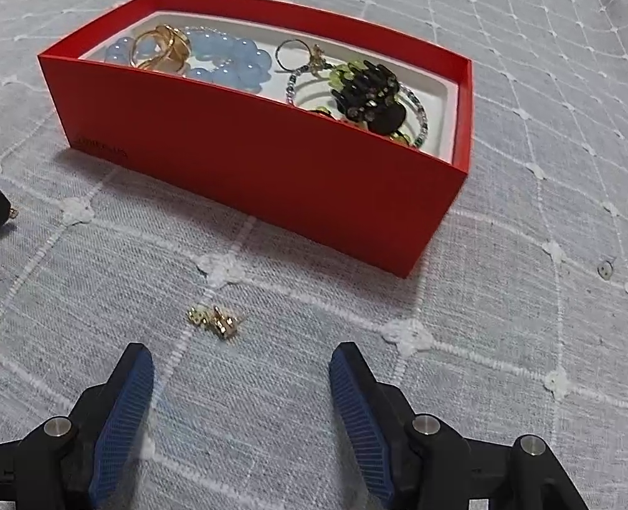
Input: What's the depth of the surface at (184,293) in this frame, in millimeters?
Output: Roughly 138 millimeters.
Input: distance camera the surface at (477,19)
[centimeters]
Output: 42.9 centimeters from the camera.
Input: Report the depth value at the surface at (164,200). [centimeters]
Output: 16.1 centimeters or so.
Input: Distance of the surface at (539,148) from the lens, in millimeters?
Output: About 247 millimeters from the camera.
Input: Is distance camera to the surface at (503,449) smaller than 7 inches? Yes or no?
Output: yes
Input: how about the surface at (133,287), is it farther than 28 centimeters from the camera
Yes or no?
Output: no
